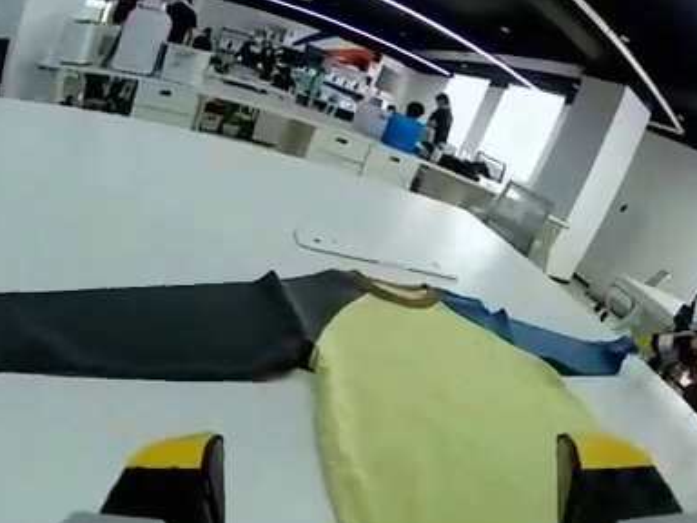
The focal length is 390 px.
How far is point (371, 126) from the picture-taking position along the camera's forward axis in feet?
9.428

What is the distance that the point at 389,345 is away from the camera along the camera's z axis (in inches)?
15.52

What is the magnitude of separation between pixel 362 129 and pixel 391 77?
9.530ft

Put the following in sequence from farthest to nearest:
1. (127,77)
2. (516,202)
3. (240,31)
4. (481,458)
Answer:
(240,31) > (516,202) > (127,77) > (481,458)

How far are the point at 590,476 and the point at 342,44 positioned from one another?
6821mm

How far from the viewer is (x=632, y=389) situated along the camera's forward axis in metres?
0.504

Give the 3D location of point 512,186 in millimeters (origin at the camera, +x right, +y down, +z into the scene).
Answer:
(1355, -642, 2943)

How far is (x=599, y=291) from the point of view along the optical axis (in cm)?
432.7

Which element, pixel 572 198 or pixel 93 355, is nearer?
pixel 93 355

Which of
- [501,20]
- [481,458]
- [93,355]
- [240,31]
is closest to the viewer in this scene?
[93,355]

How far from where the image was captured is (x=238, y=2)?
522.6cm

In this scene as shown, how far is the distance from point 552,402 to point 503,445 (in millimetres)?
138

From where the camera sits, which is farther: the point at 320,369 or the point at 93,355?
the point at 320,369

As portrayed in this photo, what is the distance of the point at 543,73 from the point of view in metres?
4.737

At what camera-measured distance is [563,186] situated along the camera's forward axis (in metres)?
3.919

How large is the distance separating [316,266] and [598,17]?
11.757ft

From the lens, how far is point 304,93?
529.0 cm

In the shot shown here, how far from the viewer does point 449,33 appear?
15.637 ft

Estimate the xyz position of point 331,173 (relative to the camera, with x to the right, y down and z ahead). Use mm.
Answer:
(-50, -245, 1051)

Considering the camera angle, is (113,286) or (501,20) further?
(501,20)

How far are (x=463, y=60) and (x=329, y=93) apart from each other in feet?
7.868

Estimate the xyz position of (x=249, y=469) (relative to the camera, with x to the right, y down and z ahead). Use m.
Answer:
(-0.066, 0.131, 0.214)

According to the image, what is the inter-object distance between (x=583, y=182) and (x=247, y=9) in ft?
18.993
